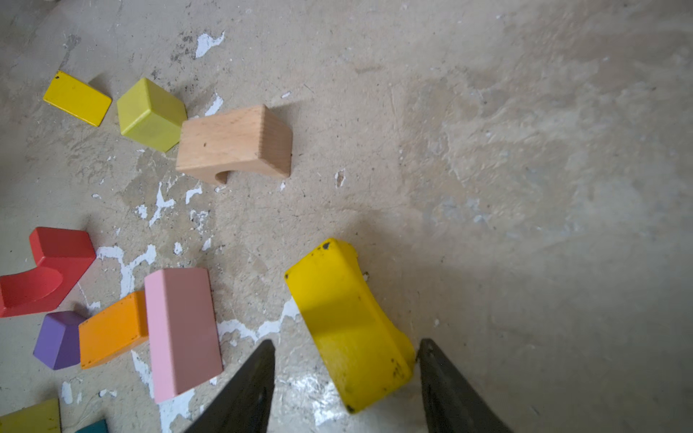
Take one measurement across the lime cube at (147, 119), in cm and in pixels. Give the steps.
Real size ~ 4.1 cm
Opposite edges: (138, 142), (162, 88)
Size in pixels = sqrt((162 - 138)**2 + (142 - 88)**2) = 59 px
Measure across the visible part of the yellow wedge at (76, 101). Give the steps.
Real size ~ 2.9 cm
Opposite edges: (70, 114), (85, 84)
Size in pixels = sqrt((85 - 70)**2 + (114 - 84)**2) = 34 px
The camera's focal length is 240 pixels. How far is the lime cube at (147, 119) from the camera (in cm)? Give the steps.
Depth = focal length * real size / size in pixels = 240 * 4.1 / 59 = 16.7 cm
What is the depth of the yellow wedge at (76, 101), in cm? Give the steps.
Depth = focal length * real size / size in pixels = 240 * 2.9 / 34 = 20.5 cm
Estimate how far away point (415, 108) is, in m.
0.133
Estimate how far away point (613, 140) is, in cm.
10.2
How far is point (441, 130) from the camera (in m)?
0.126
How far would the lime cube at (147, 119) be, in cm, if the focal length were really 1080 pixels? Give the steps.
Depth = focal length * real size / size in pixels = 1080 * 4.1 / 59 = 75.1 cm
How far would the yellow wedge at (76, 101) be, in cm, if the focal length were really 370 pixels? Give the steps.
Depth = focal length * real size / size in pixels = 370 * 2.9 / 34 = 31.6 cm
